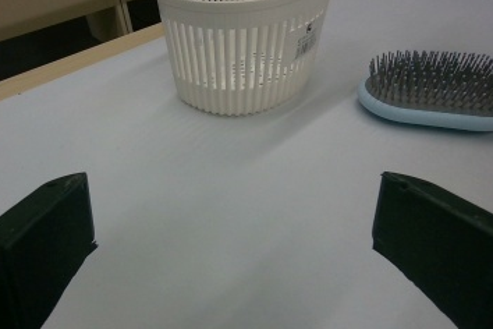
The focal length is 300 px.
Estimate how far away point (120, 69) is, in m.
0.365
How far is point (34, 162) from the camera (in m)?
0.255
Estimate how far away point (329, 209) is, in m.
0.207
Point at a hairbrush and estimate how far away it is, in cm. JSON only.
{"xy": [437, 88], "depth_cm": 26.2}
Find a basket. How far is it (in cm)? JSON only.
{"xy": [243, 38], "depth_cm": 23.2}
